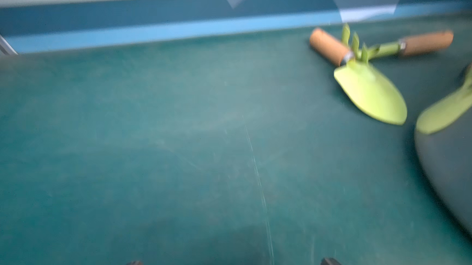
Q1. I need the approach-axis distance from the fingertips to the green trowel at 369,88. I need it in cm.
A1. around 17.6 cm

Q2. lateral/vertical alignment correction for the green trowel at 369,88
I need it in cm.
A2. right by 17.1 cm, then up by 5.0 cm

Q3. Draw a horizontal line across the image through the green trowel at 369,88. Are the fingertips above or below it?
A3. below

